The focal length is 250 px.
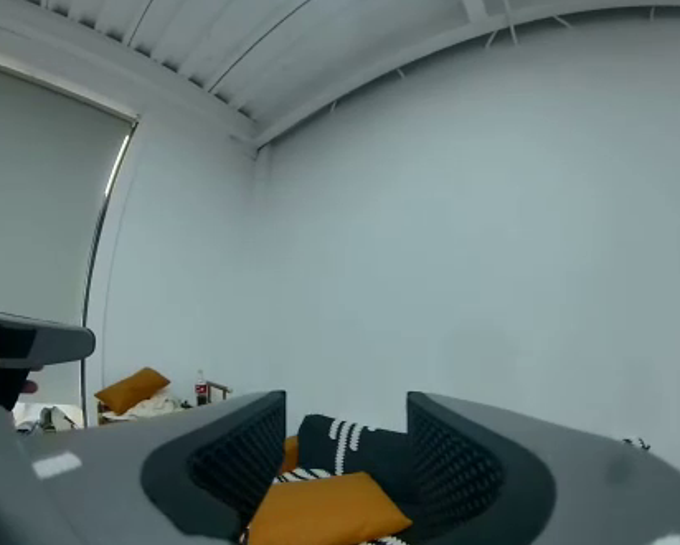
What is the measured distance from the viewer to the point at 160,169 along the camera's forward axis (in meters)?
1.45

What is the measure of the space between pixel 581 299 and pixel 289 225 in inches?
65.56

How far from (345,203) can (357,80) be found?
860 mm

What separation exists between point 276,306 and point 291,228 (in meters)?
0.54

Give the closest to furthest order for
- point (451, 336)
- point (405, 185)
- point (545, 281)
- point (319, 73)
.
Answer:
point (545, 281) → point (451, 336) → point (405, 185) → point (319, 73)

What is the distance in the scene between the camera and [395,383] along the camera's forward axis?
107.7 centimetres

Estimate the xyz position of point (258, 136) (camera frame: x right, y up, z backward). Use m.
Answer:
(-0.720, 1.190, -1.992)

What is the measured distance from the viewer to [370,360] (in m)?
1.18

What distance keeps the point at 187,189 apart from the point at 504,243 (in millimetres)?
1952

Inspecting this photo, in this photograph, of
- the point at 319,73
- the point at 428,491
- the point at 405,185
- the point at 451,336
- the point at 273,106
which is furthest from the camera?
the point at 273,106

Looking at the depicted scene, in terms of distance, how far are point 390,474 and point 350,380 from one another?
48.4cm

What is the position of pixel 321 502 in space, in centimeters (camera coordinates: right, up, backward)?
(-7.7, -85.2, -73.3)

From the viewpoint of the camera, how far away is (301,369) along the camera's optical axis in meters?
1.43

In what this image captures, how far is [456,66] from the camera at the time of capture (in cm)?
114.8

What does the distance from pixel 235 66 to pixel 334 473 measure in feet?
8.59

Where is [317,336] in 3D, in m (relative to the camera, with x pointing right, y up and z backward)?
(-0.128, -0.361, -1.398)

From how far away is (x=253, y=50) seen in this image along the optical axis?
133.5 cm

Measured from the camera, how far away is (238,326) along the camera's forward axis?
1772 millimetres

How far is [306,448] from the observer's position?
1.17m

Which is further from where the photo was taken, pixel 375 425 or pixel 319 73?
pixel 319 73

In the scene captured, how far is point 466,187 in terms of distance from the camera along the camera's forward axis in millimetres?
1040

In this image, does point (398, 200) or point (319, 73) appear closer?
point (398, 200)

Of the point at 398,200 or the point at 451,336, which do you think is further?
the point at 398,200
